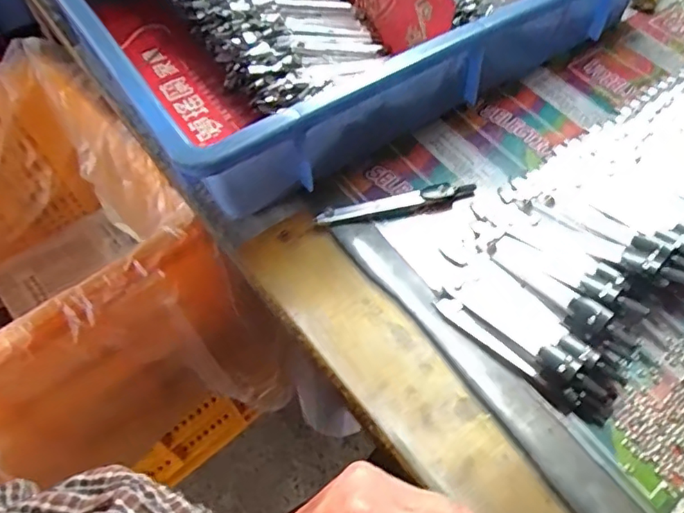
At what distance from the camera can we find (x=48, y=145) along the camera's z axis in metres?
0.749

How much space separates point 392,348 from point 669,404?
0.159 metres

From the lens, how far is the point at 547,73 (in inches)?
17.62

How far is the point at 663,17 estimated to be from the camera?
477 millimetres

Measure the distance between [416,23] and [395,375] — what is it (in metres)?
0.260

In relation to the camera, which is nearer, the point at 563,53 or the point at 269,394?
the point at 563,53

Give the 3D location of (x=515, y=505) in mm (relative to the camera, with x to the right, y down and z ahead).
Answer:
(88, 126, 267)

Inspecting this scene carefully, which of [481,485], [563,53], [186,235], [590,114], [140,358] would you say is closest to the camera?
[481,485]

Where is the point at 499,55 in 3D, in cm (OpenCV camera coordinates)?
(11.9, -15.2, 40.0)

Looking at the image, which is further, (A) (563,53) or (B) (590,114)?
(A) (563,53)

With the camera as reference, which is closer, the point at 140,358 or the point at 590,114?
the point at 590,114

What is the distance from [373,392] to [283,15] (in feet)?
0.905

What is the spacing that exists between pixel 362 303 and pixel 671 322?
0.627 feet

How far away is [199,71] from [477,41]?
23.0 cm

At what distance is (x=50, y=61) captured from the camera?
0.659 metres

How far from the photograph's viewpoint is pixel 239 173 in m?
0.332

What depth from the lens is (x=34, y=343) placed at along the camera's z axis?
0.491 meters

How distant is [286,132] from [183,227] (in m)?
0.245

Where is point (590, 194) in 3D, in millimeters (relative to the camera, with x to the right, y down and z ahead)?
(163, -41, 342)

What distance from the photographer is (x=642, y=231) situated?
12.02 inches

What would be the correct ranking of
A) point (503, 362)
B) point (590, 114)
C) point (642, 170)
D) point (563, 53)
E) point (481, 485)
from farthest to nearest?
point (563, 53)
point (590, 114)
point (642, 170)
point (503, 362)
point (481, 485)

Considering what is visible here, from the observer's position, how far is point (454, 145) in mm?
412

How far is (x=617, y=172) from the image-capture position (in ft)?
1.162
